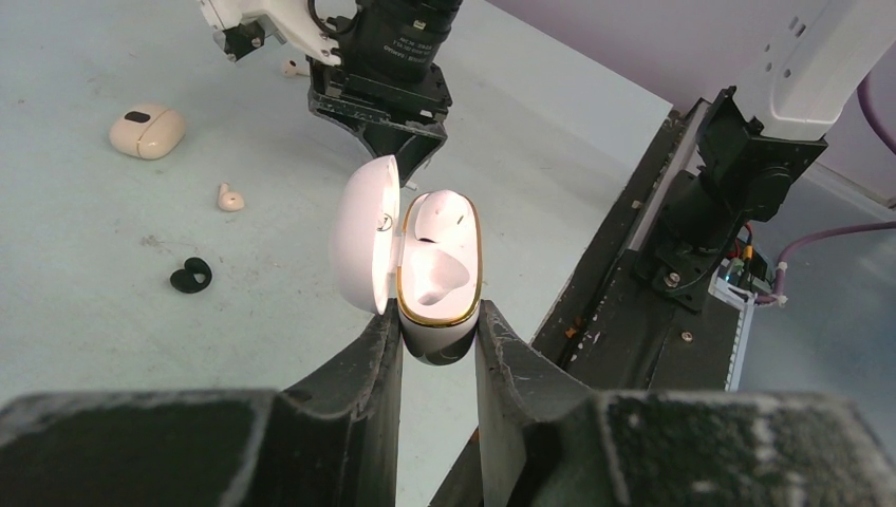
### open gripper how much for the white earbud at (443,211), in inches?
0.5 inches

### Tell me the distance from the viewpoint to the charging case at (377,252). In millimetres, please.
Looks like 112 millimetres.

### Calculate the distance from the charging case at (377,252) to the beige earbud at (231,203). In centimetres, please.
Looks like 29.2 centimetres.

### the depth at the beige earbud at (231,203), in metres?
The depth is 0.357 metres.

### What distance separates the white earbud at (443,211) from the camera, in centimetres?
Maybe 13.2 centimetres.

